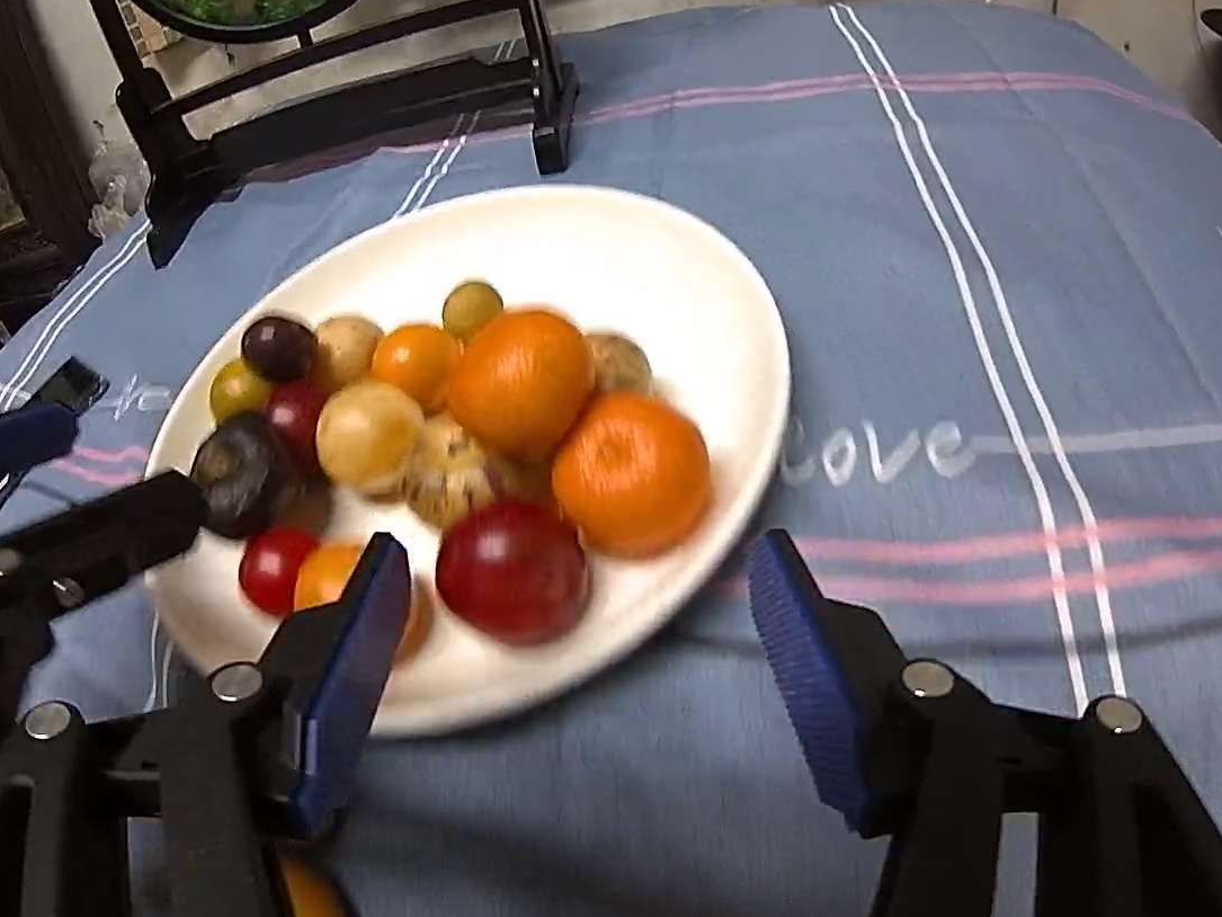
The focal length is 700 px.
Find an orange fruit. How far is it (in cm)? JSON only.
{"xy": [634, 470], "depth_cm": 18.4}
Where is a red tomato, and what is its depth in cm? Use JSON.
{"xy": [277, 551], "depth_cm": 20.1}
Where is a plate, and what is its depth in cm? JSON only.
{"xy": [622, 261], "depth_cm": 29.3}
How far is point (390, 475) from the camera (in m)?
0.226
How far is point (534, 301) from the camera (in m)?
0.306
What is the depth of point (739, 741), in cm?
15.9
